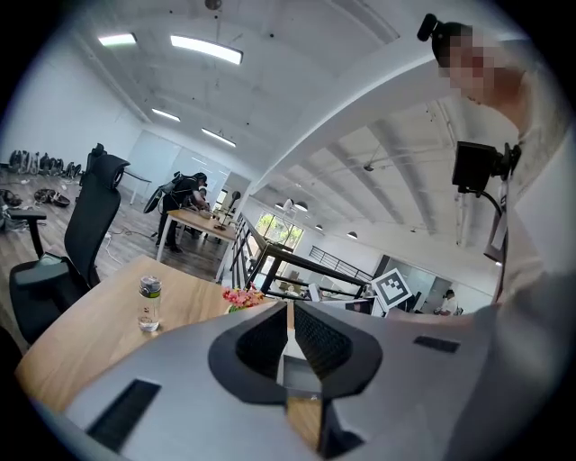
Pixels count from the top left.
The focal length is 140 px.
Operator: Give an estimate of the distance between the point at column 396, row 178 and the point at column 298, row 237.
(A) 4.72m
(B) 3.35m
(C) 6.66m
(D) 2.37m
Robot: (A)
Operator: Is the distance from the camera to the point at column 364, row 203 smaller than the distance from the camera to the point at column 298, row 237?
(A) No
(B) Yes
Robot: (B)
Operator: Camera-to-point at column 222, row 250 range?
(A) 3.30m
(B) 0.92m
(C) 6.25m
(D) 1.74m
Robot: (A)
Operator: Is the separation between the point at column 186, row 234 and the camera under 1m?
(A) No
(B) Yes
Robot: (A)
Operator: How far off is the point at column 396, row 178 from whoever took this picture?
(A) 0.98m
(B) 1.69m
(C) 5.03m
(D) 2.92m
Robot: (D)
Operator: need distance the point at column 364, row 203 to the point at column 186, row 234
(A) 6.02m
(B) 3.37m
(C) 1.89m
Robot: (A)
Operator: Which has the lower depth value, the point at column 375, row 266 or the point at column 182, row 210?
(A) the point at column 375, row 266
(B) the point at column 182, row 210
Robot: (B)
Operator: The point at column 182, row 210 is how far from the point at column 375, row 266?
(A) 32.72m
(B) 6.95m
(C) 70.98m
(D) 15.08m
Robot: (B)
